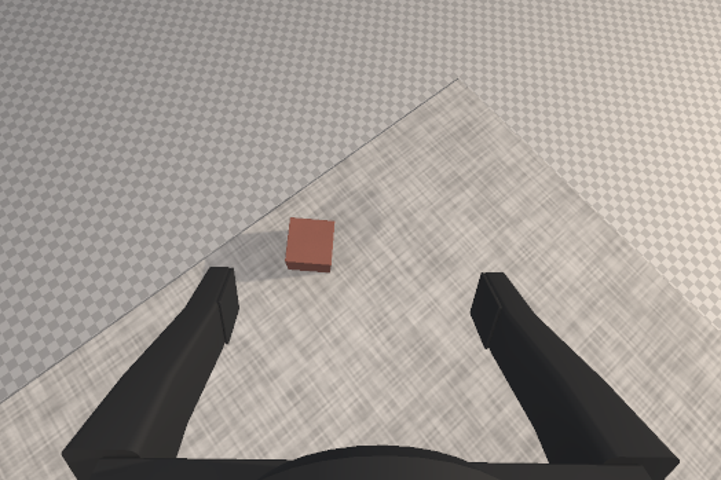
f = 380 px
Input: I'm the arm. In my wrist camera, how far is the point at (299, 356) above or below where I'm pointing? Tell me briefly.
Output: Move 13 cm down.
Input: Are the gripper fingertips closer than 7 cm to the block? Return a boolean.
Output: false
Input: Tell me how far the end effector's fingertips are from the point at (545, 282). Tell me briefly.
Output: 22 cm away.
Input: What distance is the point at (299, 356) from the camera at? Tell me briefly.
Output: Its depth is about 27 cm.
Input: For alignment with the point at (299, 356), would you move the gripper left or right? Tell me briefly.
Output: For the point at (299, 356), it's left.
